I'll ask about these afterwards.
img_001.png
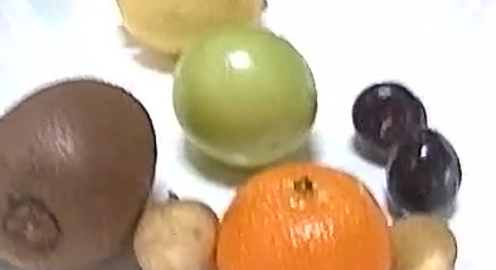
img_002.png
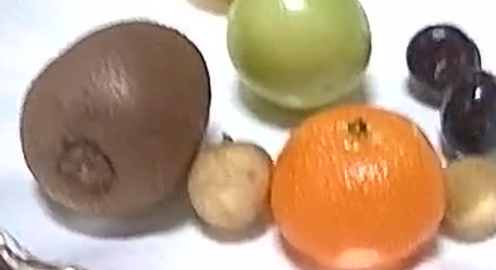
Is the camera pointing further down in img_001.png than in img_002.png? No.
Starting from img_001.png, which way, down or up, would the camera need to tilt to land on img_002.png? Down.
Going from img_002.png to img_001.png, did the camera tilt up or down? Up.
